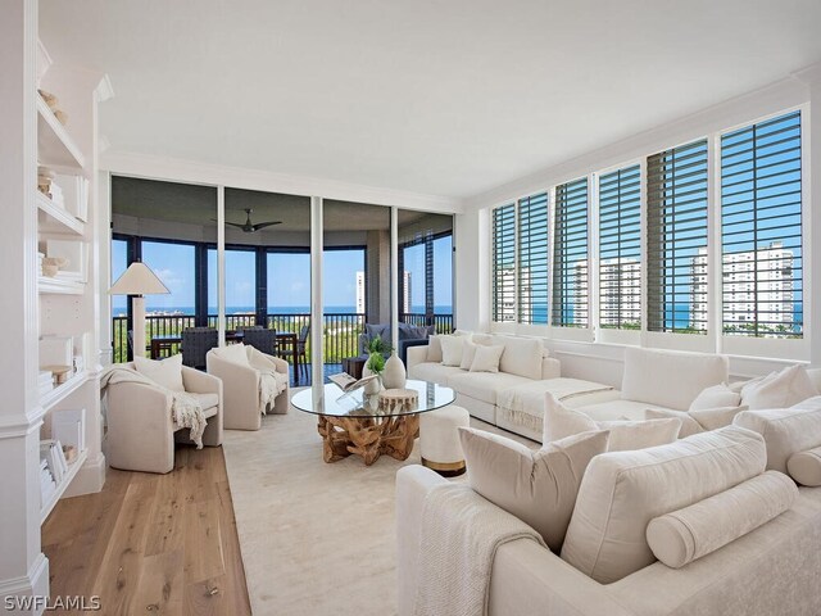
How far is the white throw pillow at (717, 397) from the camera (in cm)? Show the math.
Edges: (690, 405), (741, 399)
Real size ≈ 29.4 cm
Size in the image = √((741 − 690)² + (405 − 399)²) = 51 px
Focal length ≈ 450 px
Depth = focal length × real size ÷ size in the image = 450 × 29.4 ÷ 51 = 259.4 cm
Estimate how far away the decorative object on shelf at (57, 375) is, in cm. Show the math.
Edges: (41, 369), (72, 369)
Real size ≈ 16.4 cm
Size in the image = 72 − 41 = 31 px
Depth = focal length × real size ÷ size in the image = 450 × 16.4 ÷ 31 = 238.1 cm
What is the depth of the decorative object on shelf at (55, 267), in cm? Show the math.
Edges: (41, 263), (66, 263)
Real size ≈ 12.9 cm
Size in the image = 66 − 41 = 25 px
Depth = focal length × real size ÷ size in the image = 450 × 12.9 ÷ 25 = 232.2 cm
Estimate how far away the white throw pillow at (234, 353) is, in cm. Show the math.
Edges: (216, 352), (247, 353)
Real size ≈ 31.0 cm
Size in the image = √((247 − 216)² + (353 − 352)²) = 31 px
Depth = focal length × real size ÷ size in the image = 450 × 31.0 ÷ 31 = 450.0 cm
